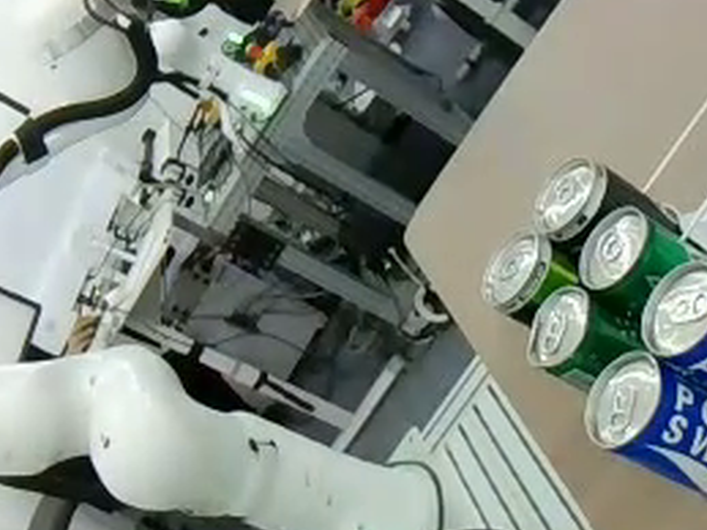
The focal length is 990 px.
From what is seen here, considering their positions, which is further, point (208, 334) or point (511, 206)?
point (208, 334)

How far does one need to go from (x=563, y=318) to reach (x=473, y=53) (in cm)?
311.4

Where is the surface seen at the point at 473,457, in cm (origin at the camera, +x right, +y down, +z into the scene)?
(12.9, 21.3, 107.8)

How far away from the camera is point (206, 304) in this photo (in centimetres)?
353.6

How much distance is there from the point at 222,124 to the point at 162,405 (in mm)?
1976

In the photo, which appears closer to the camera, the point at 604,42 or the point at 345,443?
the point at 604,42

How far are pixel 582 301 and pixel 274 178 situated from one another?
250.2 centimetres

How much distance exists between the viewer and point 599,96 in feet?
2.986

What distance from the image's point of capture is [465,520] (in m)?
1.038

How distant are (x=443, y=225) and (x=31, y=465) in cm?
49.8

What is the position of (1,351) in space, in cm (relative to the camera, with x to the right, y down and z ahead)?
(-49.1, 11.4, 131.7)

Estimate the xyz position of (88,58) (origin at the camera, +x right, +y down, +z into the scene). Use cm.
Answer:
(-26.9, -20.3, 95.9)

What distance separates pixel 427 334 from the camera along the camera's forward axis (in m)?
2.996

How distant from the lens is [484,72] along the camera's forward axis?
3.557 m

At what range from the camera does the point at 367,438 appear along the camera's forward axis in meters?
3.014

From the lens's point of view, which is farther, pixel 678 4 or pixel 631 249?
pixel 678 4

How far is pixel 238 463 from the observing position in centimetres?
96.4

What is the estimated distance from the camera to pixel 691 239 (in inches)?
23.41

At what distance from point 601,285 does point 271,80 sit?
224.1 cm

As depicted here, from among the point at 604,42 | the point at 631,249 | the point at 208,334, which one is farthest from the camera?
the point at 208,334

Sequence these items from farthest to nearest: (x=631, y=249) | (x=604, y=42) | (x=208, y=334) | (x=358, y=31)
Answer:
(x=208, y=334)
(x=358, y=31)
(x=604, y=42)
(x=631, y=249)

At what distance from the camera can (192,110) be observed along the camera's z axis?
3.314 m

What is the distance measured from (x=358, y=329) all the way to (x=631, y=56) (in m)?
2.518
